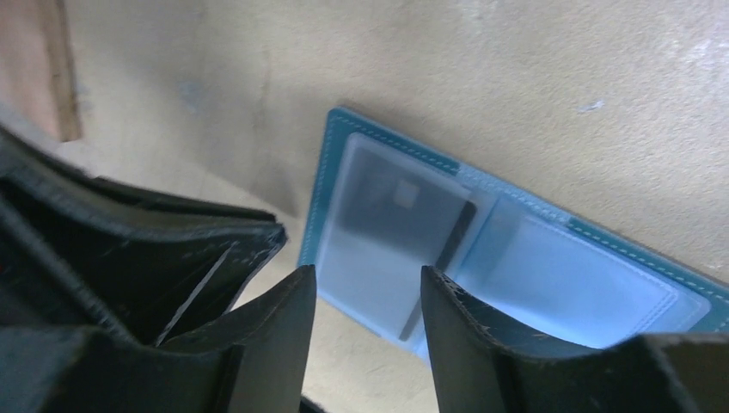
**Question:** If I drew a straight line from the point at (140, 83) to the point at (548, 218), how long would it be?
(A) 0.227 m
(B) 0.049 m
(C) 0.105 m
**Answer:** A

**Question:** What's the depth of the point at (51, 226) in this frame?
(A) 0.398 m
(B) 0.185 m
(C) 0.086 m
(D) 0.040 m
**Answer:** C

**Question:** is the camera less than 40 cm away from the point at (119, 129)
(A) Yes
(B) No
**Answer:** A

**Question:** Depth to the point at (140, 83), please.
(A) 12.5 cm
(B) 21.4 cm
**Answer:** B

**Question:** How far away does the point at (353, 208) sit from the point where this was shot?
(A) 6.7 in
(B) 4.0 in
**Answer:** A

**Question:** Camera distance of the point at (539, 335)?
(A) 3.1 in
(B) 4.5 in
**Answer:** A

